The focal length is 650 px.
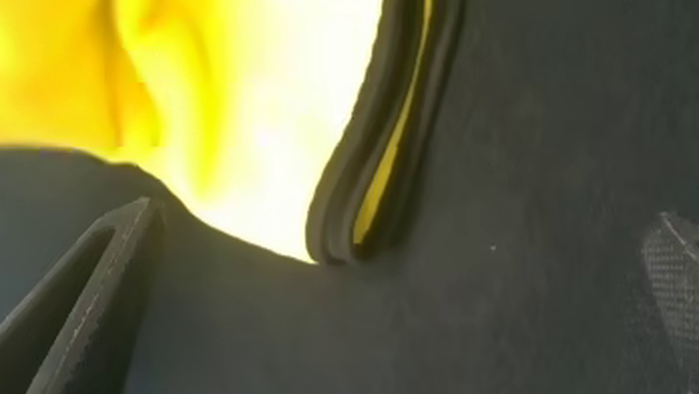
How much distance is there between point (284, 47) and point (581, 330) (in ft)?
0.57

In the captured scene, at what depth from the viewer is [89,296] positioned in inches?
3.73

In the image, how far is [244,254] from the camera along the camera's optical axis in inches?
12.50

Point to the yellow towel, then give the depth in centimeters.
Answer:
[240, 91], 31.2 centimeters

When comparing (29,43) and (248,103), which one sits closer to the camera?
(29,43)

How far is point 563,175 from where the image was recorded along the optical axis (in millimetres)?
232

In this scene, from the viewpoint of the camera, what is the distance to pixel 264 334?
12.02 inches

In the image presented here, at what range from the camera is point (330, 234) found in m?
0.27

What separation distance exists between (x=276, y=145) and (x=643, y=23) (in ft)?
0.51

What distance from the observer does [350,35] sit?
0.28m

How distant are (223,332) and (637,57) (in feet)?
0.72

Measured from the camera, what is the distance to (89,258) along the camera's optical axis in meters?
0.10

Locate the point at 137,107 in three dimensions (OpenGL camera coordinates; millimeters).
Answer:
(-98, 41, -309)

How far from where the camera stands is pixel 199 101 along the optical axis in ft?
1.03

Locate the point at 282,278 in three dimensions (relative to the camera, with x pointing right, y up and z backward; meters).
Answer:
(-0.031, -0.038, -0.302)

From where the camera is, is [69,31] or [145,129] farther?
[145,129]

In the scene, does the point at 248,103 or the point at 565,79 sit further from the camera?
the point at 248,103

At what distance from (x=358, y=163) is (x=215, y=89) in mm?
96
